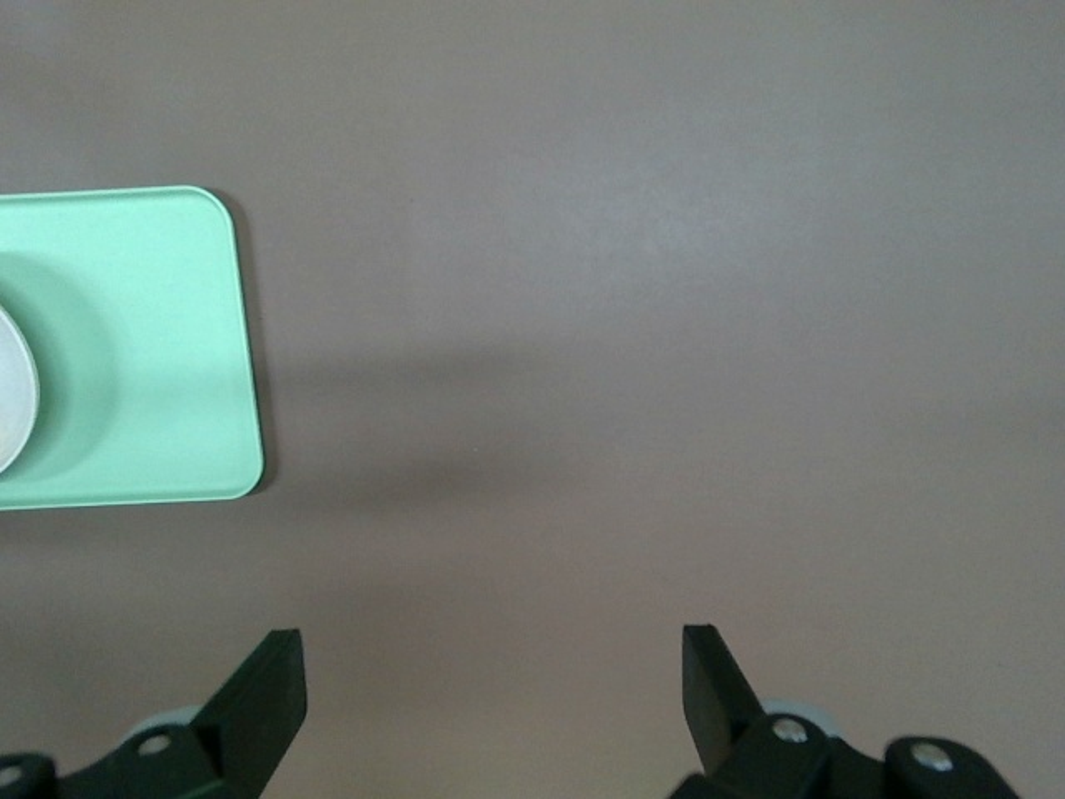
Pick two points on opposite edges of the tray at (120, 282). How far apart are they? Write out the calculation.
Physical size ≈ 26.8 cm
Edge pixels: (117, 191), (132, 502)
Size in the image = sqrt((132 - 117)^2 + (502 - 191)^2) = 311 px
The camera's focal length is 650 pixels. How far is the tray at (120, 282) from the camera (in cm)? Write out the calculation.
Distance from the camera = focal length * physical size / size in the image = 650 * 26.8 / 311 = 56.0 cm
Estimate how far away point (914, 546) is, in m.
0.577
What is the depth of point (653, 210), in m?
0.524
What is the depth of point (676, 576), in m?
0.586
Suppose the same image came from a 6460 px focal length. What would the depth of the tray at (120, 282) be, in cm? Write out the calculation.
Distance from the camera = focal length * physical size / size in the image = 6460 * 26.8 / 311 = 556.7 cm
